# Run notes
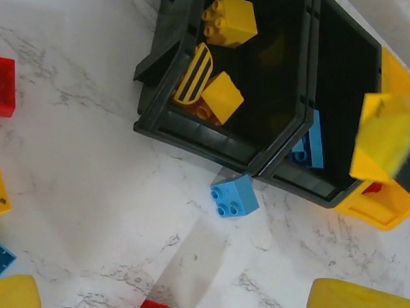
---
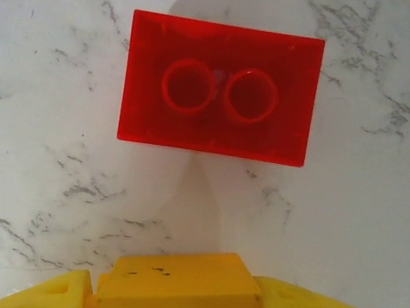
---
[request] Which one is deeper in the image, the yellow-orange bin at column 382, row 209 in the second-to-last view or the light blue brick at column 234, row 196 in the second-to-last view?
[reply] the yellow-orange bin
